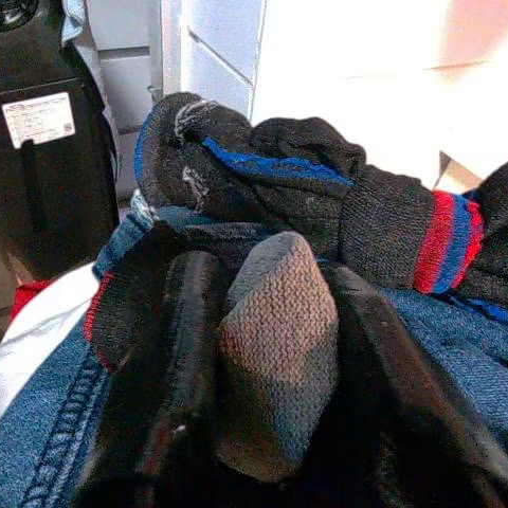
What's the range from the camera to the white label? The scene depth at the white label is 45.3cm.
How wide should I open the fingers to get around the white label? Edge to edge, the white label spans 6.5cm.
